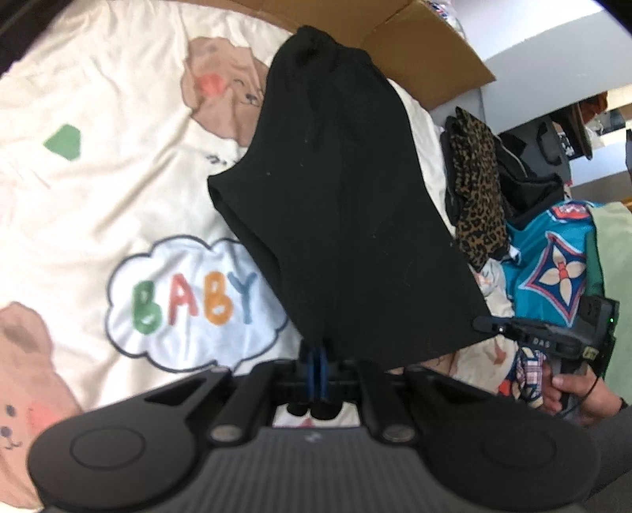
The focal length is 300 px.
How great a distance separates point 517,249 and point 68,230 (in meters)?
0.823

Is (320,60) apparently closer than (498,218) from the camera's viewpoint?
Yes

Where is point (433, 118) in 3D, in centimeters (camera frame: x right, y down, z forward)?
(28.2, -37.6, 58.6)

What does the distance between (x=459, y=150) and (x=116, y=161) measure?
22.94 inches

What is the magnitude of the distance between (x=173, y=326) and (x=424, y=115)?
60.9 cm

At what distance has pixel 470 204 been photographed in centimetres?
48.5

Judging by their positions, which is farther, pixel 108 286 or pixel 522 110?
pixel 522 110

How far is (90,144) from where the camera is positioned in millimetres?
209

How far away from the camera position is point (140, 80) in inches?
9.47

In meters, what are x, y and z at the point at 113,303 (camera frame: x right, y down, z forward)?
(-0.172, 0.025, 0.204)

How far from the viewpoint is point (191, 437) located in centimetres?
5.3

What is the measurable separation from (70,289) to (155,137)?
7.02 inches

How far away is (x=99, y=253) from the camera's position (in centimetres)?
20.3

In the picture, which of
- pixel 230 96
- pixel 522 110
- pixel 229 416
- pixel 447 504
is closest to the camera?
pixel 447 504

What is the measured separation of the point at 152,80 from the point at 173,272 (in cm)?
24.0

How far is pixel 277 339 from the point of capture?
0.288 metres

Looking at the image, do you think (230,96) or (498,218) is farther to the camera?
(498,218)

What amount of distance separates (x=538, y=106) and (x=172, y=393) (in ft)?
2.733

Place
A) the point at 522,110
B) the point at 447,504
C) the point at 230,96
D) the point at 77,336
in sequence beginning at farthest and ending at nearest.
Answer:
1. the point at 522,110
2. the point at 230,96
3. the point at 77,336
4. the point at 447,504

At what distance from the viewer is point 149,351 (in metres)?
0.215

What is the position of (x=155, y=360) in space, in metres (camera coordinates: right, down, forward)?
(-0.138, 0.074, 0.216)

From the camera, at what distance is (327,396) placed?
0.093m

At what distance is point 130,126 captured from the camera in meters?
0.236
